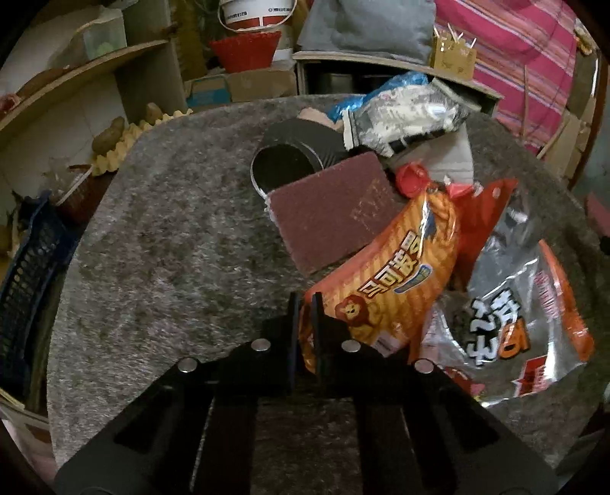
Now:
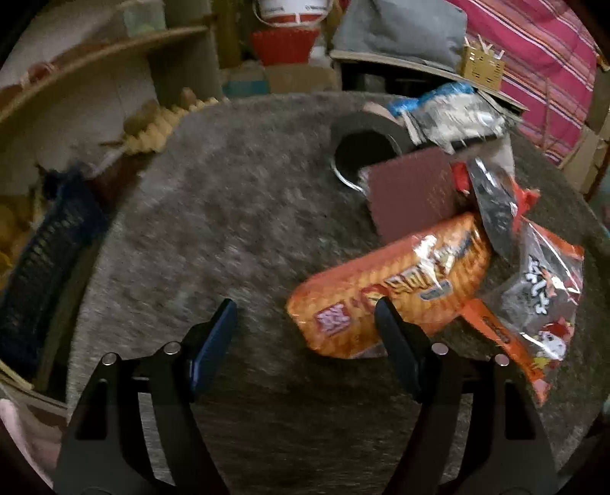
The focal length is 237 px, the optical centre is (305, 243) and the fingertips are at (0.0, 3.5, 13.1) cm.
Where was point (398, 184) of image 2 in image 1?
[308, 204]
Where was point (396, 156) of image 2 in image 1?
[310, 172]
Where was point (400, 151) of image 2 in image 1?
[320, 163]
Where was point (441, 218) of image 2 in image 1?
[372, 233]
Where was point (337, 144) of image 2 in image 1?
[252, 163]
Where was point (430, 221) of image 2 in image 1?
[356, 240]
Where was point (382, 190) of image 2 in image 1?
[289, 213]
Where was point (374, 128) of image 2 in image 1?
[287, 141]
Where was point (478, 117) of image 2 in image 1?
[427, 111]
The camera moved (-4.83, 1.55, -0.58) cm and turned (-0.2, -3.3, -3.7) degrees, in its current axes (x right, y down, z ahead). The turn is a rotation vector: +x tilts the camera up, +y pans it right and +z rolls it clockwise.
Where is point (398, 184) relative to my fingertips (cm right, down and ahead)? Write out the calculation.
Match in image 1: (308, 204)
Lens distortion: too large to triangulate
Estimated depth ~ 14.2 cm
Right of the camera ~ 6.1 cm
Down from the camera ~ -3.8 cm
From the fingertips = (right, down, depth) - fingertips = (6.1, -3.8, 14.2) - (0.0, 3.5, 13.1) = (6.1, -7.3, 1.1) cm
Is that point where the fingertips would close? no
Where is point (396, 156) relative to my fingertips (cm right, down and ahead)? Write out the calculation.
Match in image 1: (310, 172)
Lens distortion: too large to triangulate
Estimated depth ~ 15.6 cm
Right of the camera ~ 6.7 cm
Down from the camera ~ -6.3 cm
From the fingertips = (right, down, depth) - fingertips = (6.7, -6.3, 15.6) - (0.0, 3.5, 13.1) = (6.7, -9.8, 2.5) cm
Is that point where the fingertips would close? no
